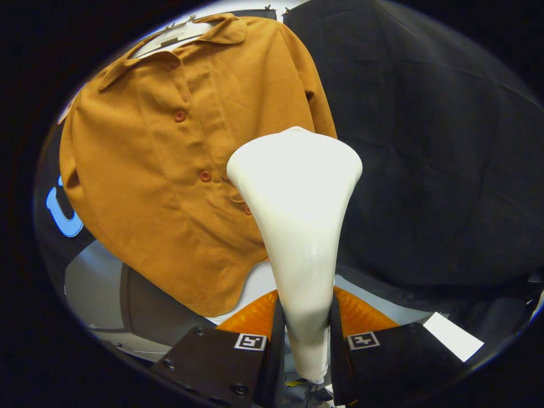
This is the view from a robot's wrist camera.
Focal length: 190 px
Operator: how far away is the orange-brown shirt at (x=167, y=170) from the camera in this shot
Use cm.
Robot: 20.3 cm
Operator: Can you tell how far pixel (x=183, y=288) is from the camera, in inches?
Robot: 10.0 in
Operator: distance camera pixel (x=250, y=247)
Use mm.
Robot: 284 mm
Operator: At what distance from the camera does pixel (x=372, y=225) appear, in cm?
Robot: 71.5 cm
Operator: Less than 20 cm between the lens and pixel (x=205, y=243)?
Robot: no
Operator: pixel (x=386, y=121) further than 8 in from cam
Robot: yes
